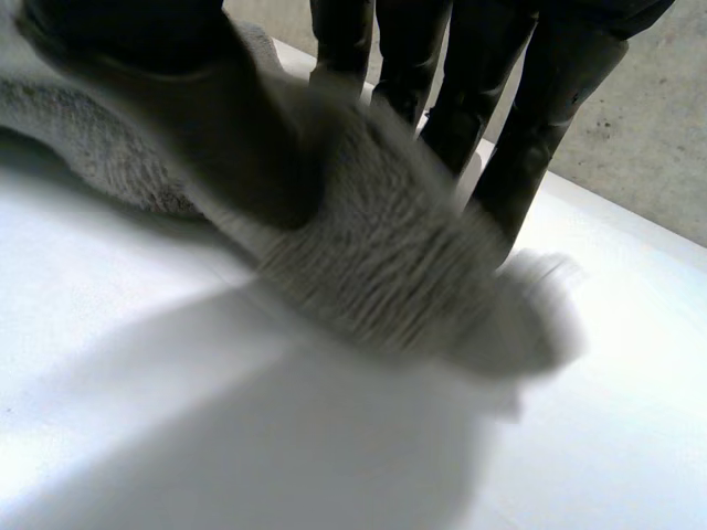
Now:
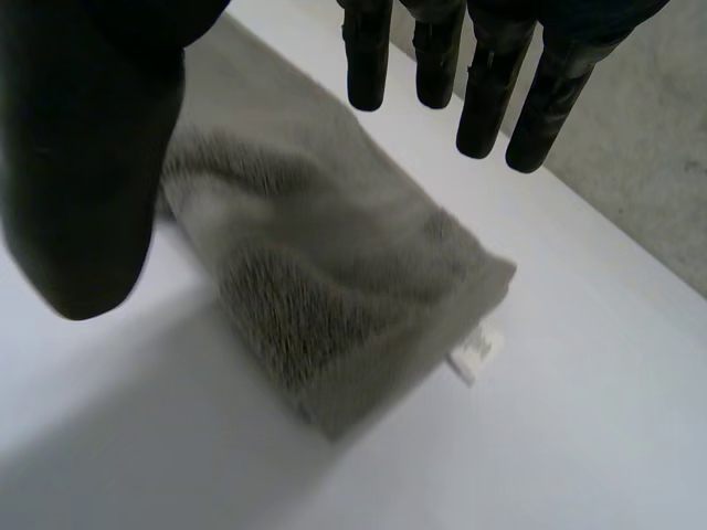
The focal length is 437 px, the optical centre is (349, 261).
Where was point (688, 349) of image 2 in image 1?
out of view
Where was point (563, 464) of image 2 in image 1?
out of view
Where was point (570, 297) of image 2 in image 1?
out of view
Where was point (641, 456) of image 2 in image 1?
out of view
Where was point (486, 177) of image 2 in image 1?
[576, 223]
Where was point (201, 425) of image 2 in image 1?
out of view
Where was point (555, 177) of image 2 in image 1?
[645, 219]
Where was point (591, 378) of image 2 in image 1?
out of view
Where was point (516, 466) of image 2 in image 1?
out of view
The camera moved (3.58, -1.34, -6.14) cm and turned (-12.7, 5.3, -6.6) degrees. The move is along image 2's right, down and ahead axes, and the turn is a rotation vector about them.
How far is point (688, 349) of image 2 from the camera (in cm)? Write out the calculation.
In image 1: out of view, so can't triangulate
Depth by eye ≈ 44.7 cm
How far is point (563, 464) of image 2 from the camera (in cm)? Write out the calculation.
In image 1: out of view, so can't triangulate
Depth by eye ≈ 29.9 cm
